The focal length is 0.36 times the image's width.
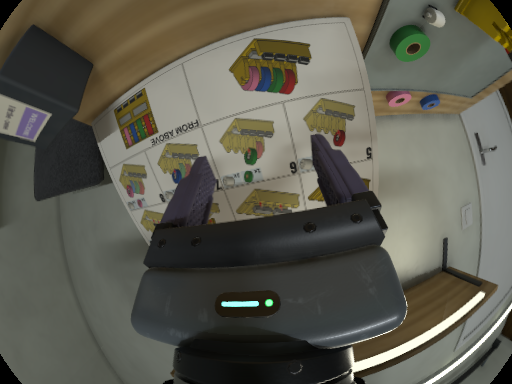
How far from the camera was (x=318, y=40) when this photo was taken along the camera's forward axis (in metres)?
0.145

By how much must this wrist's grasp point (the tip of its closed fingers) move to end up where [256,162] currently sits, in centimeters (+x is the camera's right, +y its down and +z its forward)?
(-0.3, -0.8, 6.9)

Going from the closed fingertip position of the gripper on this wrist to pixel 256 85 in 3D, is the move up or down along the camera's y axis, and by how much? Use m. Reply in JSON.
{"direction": "up", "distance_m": 0.090}

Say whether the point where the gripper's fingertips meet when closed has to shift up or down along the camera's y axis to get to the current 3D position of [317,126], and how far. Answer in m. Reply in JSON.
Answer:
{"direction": "up", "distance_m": 0.047}

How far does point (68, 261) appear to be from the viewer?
25.87 inches

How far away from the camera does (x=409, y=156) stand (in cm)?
41.5

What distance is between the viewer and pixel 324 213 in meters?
0.064

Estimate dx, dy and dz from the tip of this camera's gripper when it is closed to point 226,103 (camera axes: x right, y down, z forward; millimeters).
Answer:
(-37, -74, 41)

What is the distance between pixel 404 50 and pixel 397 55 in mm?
15

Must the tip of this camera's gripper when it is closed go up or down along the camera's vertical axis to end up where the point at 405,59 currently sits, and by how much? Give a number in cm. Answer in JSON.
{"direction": "up", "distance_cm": 17.1}

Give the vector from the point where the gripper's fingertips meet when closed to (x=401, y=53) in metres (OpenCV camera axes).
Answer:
(0.203, -0.169, -0.006)

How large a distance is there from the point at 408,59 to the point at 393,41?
0.046 meters

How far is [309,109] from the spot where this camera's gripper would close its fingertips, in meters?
0.092

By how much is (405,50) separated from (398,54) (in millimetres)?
14

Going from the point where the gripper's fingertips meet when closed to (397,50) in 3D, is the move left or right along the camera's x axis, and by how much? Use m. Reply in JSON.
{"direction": "right", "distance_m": 0.192}

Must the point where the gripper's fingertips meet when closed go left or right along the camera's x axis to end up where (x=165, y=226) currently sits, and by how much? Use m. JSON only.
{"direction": "left", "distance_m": 0.053}

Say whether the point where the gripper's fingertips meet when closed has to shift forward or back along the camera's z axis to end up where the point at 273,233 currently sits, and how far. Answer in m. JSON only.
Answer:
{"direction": "back", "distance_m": 0.088}

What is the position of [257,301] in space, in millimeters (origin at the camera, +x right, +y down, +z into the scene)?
(0, 30, 44)

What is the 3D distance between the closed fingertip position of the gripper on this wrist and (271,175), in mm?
77

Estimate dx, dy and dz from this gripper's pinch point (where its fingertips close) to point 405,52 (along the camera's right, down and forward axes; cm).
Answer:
(20.9, -17.0, -1.0)
